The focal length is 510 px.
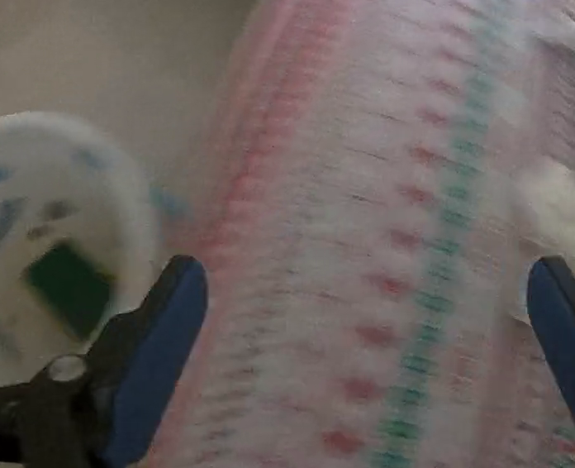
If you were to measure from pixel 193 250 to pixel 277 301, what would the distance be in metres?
0.052

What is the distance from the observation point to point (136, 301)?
0.263 meters

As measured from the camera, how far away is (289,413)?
23.2 centimetres

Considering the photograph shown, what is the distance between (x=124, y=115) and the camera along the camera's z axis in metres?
0.667

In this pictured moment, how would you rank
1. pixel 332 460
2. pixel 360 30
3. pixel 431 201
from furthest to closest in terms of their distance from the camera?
pixel 360 30
pixel 431 201
pixel 332 460

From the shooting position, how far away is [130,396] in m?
0.080

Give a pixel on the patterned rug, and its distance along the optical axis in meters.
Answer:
(387, 274), 0.259 meters

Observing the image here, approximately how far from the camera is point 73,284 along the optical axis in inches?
15.46

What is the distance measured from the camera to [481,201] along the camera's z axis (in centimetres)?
27.5

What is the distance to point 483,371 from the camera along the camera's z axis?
23.8cm

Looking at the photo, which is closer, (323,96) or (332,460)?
(332,460)

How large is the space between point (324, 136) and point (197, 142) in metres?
0.392

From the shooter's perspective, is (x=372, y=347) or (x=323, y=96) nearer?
(x=372, y=347)

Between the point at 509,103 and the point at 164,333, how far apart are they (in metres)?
0.286

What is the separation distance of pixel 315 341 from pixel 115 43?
646 mm

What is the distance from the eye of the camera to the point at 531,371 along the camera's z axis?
0.237 m

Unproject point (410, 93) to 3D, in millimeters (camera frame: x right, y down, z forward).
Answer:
(76, -88, 303)

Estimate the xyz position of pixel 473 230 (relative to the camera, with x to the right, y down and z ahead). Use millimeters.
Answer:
(102, 0, 268)
